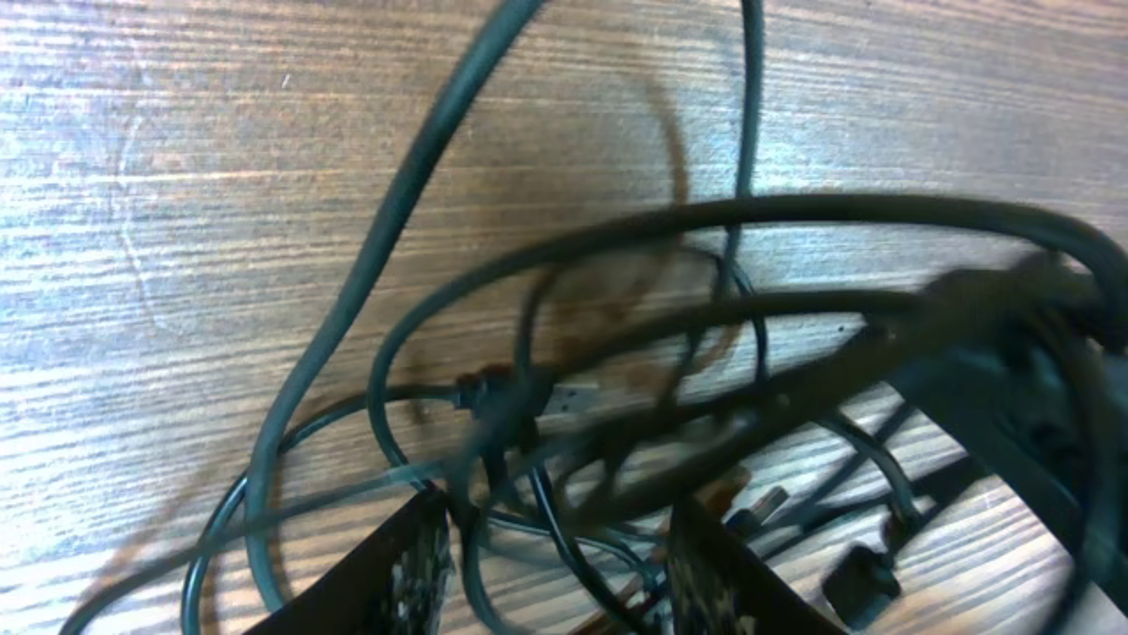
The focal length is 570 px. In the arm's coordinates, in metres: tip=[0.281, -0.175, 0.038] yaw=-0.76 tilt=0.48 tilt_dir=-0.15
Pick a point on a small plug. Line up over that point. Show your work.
Small plug: pixel (527, 397)
Going straight down, the gripper lands at: (478, 416)
Gap right in the picture ≈ 0.013 m
Gap up in the picture ≈ 0.004 m
Picture right, in the arm's axes = (cos(yaw), sin(yaw)) = (cos(-0.76), sin(-0.76)) = (0.725, -0.689)
Picture up, in the arm's axes = (-sin(yaw), cos(yaw)) = (0.689, 0.725)
Move = gap right * picture right + gap up * picture up = 0.013 * (0.725, -0.689) + 0.004 * (0.689, 0.725) = (0.012, -0.006) m
Goal = tip + move = (0.281, -0.175) + (0.012, -0.006) = (0.293, -0.181) m
Distance to move = sqrt(0.012^2 + (-0.006)^2) = 0.013 m
Lined up already (within 0.02 m)? 0.013 < 0.02, so yes
